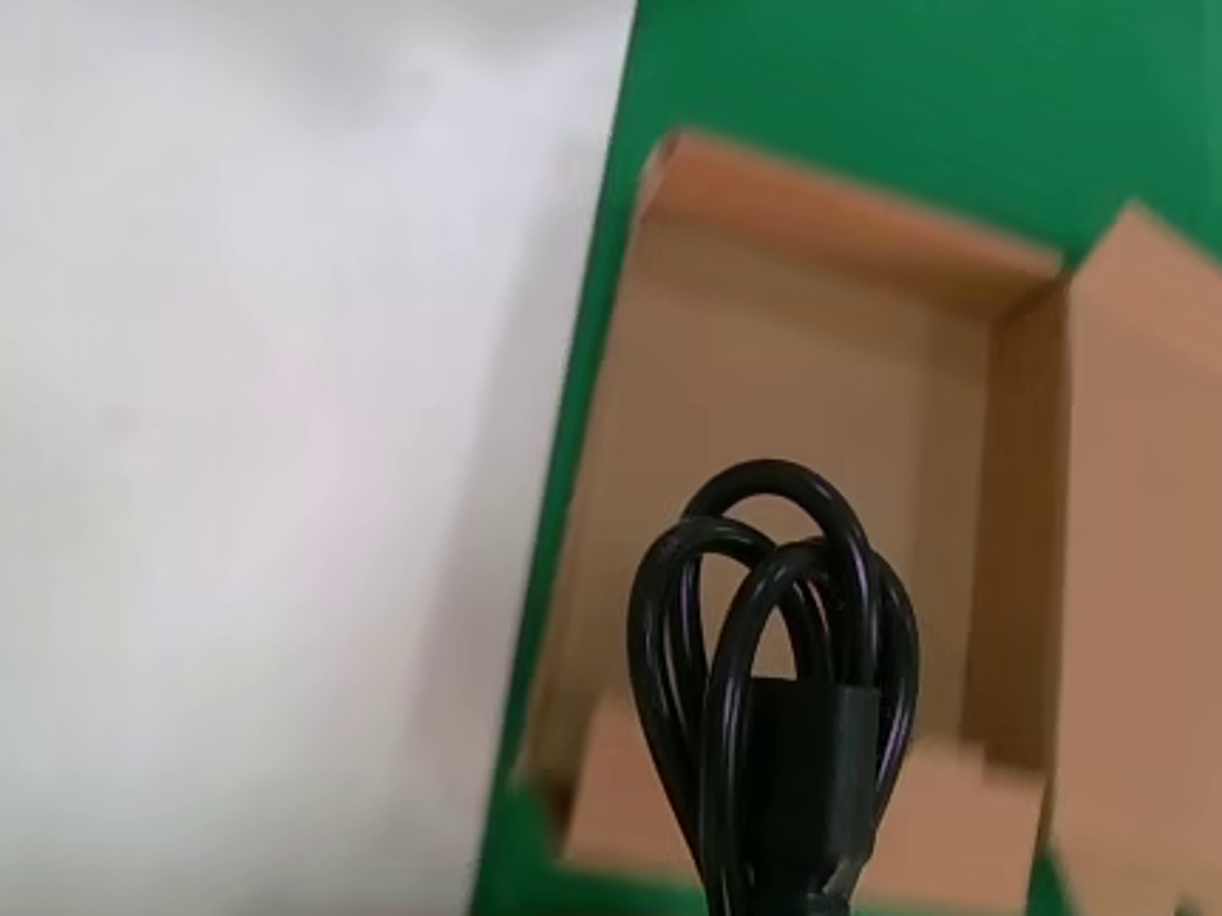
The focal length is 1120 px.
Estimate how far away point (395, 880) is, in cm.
36.7
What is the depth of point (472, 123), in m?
0.438
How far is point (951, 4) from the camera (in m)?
0.541
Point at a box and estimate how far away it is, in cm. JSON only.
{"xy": [1058, 443], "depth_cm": 44.7}
